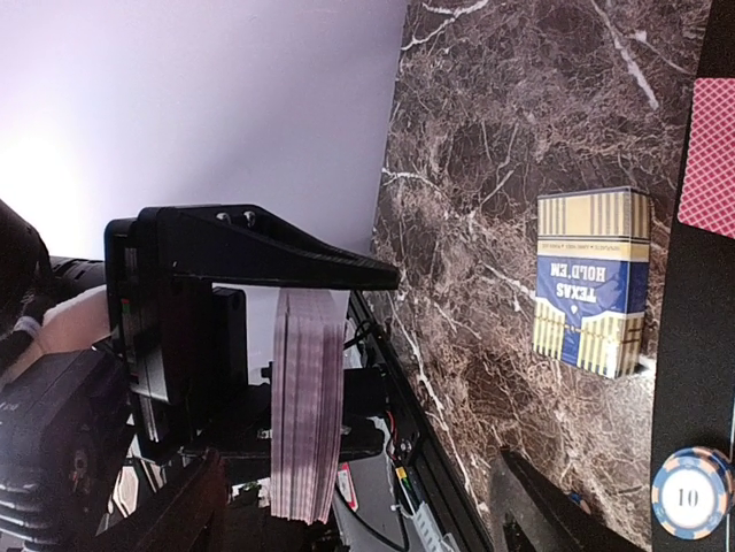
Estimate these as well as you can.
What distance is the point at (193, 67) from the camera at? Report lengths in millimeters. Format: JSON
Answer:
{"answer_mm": 422}
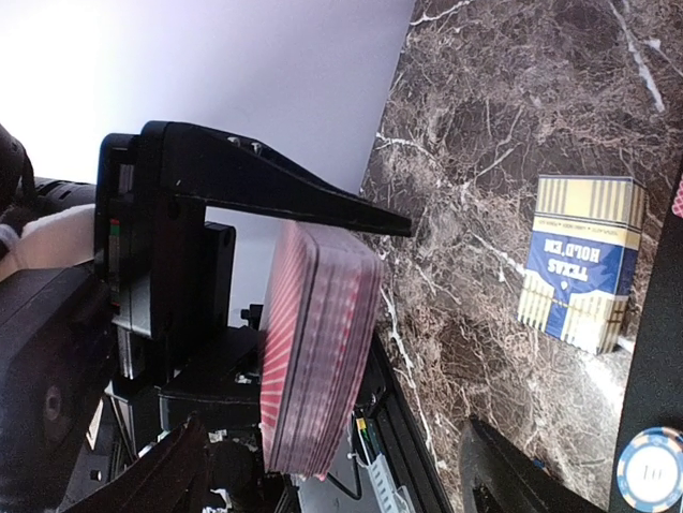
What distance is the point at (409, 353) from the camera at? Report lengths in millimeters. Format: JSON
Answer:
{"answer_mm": 361}
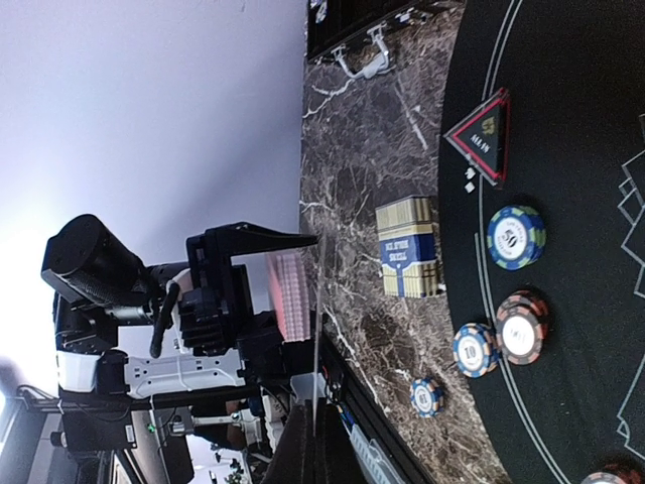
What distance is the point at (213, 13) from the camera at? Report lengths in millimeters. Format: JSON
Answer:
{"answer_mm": 533}
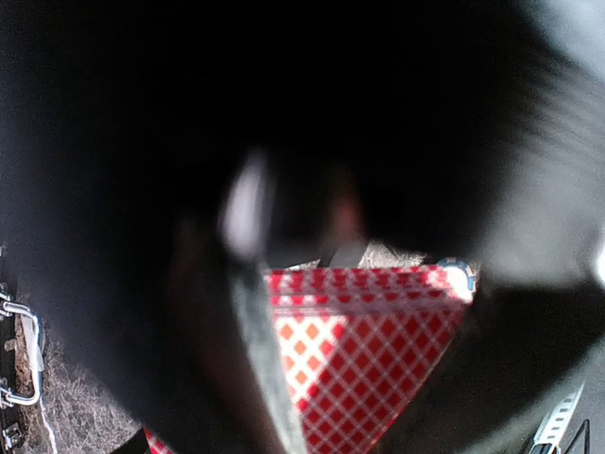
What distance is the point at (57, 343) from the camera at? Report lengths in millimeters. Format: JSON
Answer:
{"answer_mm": 217}
